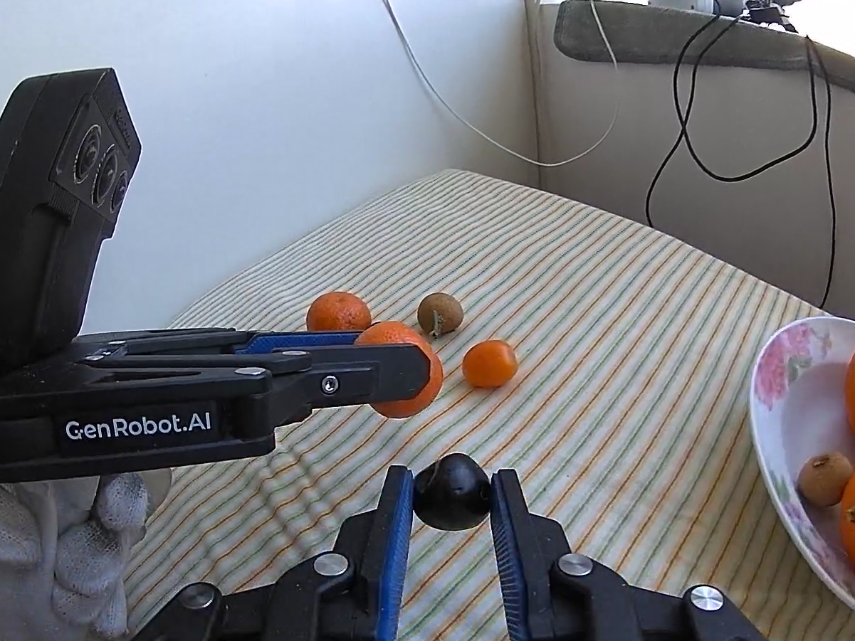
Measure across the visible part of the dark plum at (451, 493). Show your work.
Actual size: about 2.1 cm
Opposite edges: (451, 454), (451, 531)
Size in the image = 531 - 454 = 77 px
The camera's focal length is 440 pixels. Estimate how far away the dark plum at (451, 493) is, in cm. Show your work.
Depth = focal length * actual size / size in the image = 440 * 2.1 / 77 = 12.0 cm
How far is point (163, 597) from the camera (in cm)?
15.6
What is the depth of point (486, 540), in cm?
16.5
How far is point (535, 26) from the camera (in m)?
0.425
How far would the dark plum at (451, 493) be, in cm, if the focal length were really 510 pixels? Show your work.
Depth = focal length * actual size / size in the image = 510 * 2.1 / 77 = 13.9 cm
